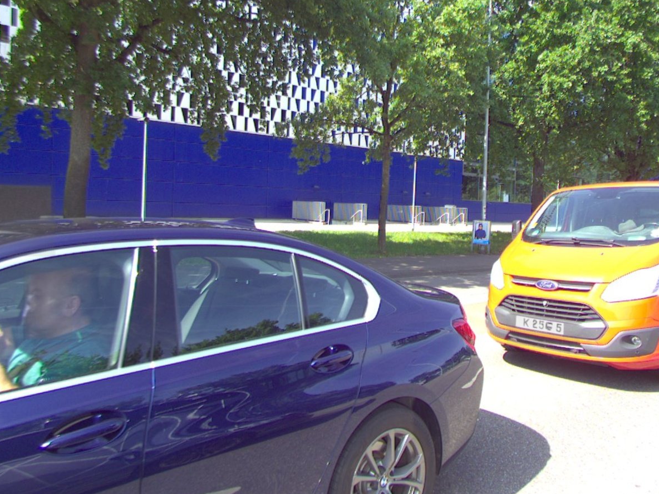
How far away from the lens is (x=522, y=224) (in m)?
6.60

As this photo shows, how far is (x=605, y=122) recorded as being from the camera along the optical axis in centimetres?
2288

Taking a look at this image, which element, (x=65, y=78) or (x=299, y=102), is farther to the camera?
(x=299, y=102)

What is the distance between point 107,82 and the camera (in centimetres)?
1187

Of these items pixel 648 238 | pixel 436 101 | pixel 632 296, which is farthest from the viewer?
pixel 436 101

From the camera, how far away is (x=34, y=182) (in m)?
24.7

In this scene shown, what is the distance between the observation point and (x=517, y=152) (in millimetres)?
22955

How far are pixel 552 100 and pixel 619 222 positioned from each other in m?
16.6

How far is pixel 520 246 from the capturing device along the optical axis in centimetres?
587

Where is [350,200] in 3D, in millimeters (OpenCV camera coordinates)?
(1397, -2948, 36220)

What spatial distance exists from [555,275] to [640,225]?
3.95 feet

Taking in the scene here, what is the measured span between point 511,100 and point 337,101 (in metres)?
8.34

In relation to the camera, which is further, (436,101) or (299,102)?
(299,102)

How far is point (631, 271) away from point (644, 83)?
820 inches

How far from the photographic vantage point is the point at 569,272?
505cm

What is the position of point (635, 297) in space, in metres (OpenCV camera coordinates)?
(2.65, 0.42, 4.73)

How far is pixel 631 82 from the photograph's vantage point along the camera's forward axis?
71.8ft

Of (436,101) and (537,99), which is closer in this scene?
(436,101)

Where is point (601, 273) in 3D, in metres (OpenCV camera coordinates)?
(2.43, 0.22, 4.89)

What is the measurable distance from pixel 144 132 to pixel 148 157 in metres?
1.17

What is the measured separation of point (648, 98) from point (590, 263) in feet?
64.5

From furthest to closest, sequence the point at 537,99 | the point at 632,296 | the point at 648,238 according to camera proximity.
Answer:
the point at 537,99 → the point at 648,238 → the point at 632,296

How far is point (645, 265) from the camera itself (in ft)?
15.7
